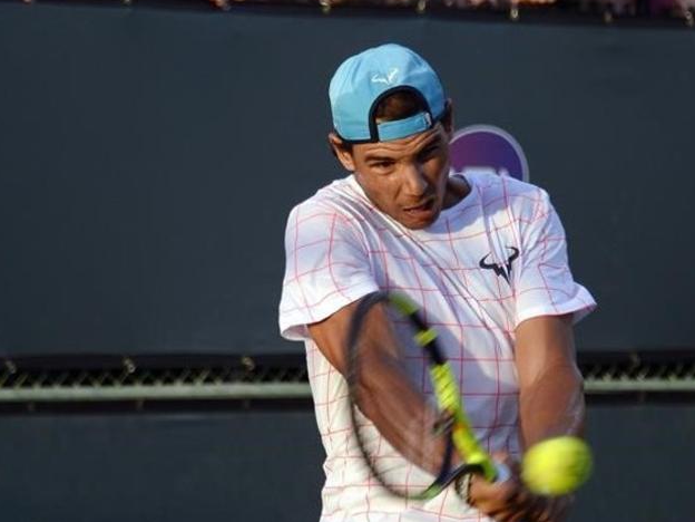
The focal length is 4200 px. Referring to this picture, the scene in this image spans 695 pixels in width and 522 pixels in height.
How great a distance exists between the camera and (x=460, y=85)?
14506mm

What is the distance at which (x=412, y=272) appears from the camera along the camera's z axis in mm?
8445

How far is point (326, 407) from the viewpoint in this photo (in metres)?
8.56

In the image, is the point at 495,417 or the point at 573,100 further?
the point at 573,100

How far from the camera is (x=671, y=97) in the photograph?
1506 cm

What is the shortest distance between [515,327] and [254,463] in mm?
5698

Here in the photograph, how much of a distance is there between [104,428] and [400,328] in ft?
18.1

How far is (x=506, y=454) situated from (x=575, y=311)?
322 millimetres

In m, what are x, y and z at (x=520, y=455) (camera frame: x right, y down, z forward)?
(0.35, 0.39, 8.51)

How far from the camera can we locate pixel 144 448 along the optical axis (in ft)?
45.5

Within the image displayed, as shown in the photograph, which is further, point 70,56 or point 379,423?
point 70,56

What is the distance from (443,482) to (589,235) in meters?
6.95

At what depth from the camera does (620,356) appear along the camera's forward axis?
1478 centimetres

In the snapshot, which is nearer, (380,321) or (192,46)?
(380,321)

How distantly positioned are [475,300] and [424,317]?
0.46 feet

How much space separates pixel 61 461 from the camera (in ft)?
44.7

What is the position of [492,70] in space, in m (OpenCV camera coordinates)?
(0.50, -0.66, 14.57)

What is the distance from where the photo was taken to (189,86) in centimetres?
1403

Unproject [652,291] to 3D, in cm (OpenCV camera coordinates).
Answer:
(109, 11, 1496)

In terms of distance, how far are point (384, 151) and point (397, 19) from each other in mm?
6040

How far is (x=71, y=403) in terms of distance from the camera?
1370cm
